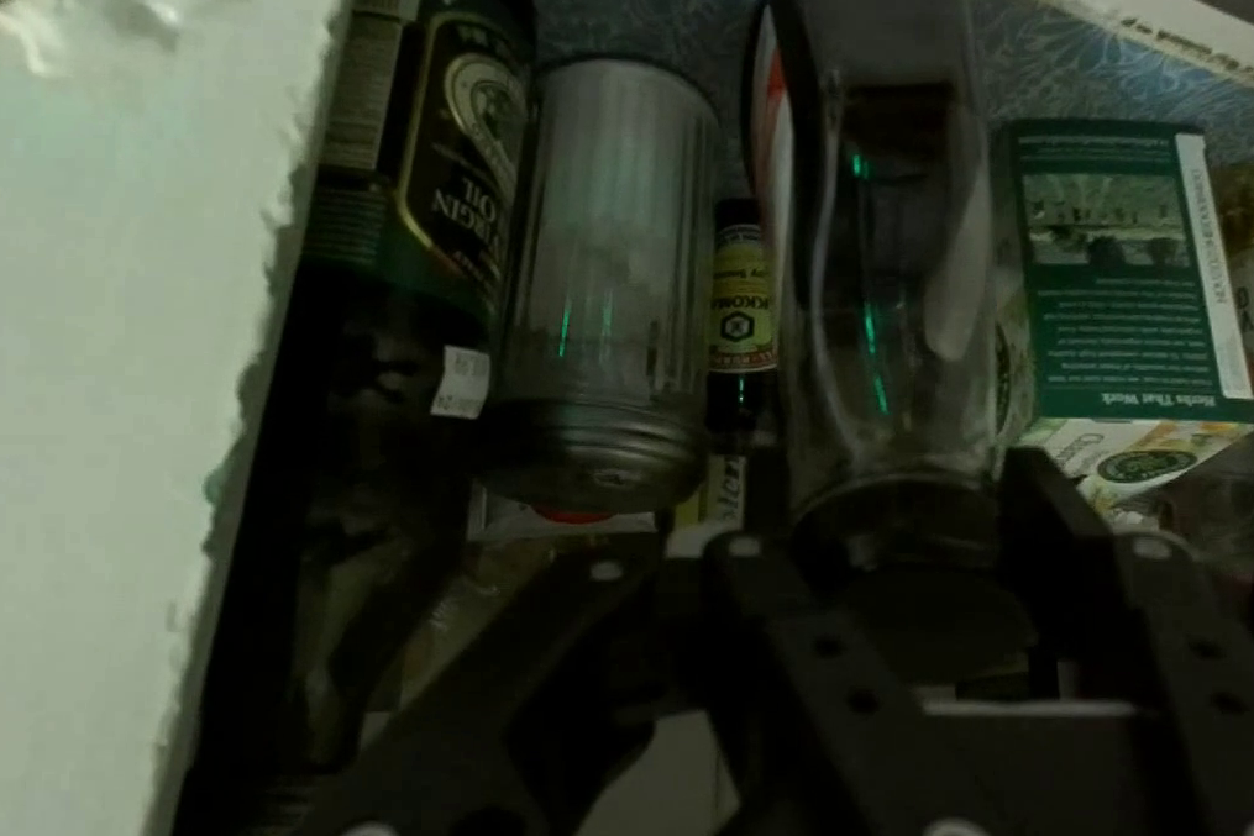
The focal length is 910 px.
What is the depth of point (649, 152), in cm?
28.3
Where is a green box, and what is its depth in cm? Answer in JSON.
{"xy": [1127, 397], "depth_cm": 27.6}
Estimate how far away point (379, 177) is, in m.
0.207
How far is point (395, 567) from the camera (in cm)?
19.9
